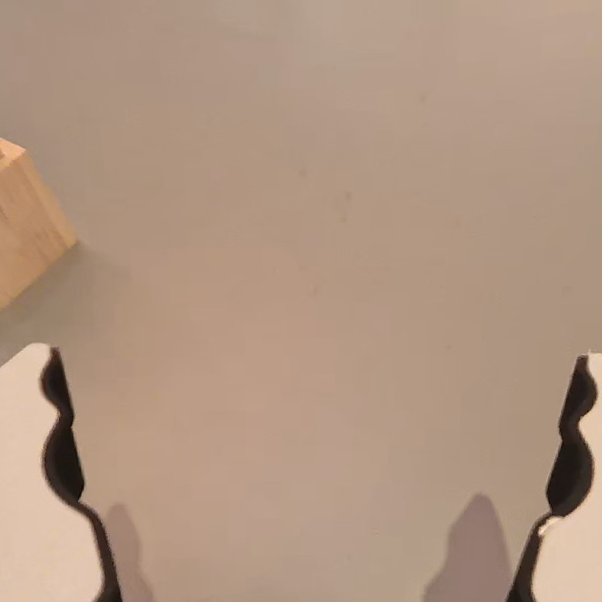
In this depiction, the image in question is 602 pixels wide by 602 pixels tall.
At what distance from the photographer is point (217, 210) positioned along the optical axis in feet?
0.996

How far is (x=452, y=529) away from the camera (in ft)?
0.625

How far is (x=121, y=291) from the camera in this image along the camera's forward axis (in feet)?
0.910

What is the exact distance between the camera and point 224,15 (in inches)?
16.43

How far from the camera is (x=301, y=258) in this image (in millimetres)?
276

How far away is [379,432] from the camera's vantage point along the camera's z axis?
0.710 ft
